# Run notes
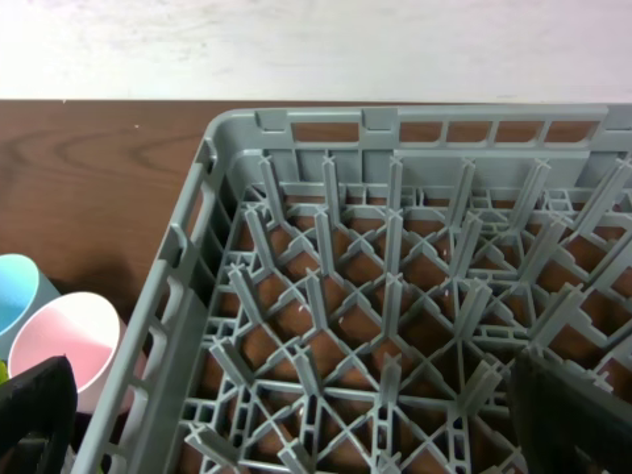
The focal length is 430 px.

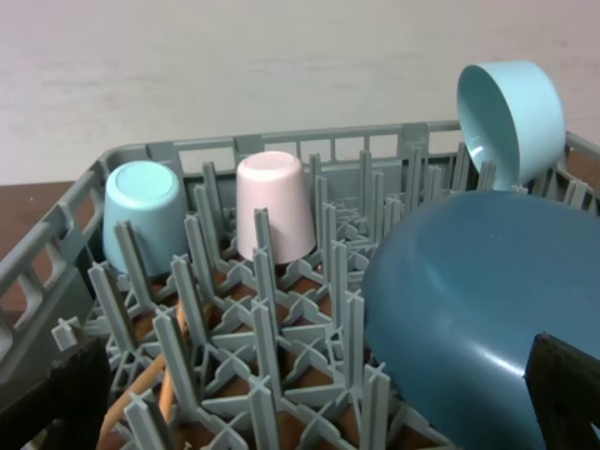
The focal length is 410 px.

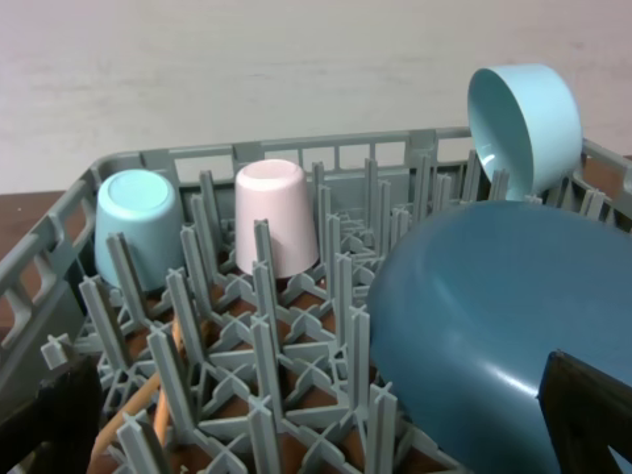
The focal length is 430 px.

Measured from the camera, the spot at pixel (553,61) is fifty-six centimetres away.
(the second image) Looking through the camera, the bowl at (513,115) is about thirty centimetres away.
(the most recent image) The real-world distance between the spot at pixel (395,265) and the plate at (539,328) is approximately eight centimetres.
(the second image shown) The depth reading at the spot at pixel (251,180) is thirty-four centimetres.
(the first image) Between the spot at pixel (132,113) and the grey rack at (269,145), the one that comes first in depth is the grey rack at (269,145).
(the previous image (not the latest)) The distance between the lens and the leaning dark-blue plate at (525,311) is nineteen centimetres.
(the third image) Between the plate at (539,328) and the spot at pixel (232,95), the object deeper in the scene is the spot at pixel (232,95).
